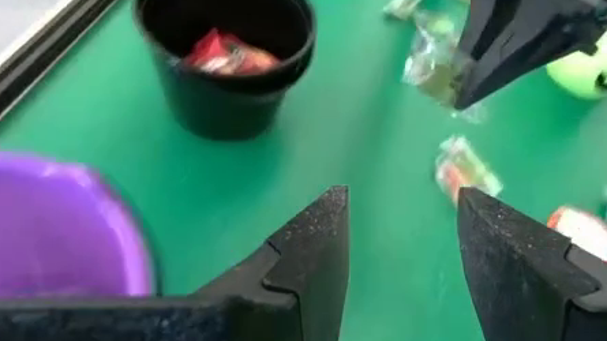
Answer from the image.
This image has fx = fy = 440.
For the purple cup to come late in a sideways sweep across the picture, which side should the sweep start on, right or left? Right.
For someone behind the camera facing the same way, is the purple cup on their left-hand side? Yes.
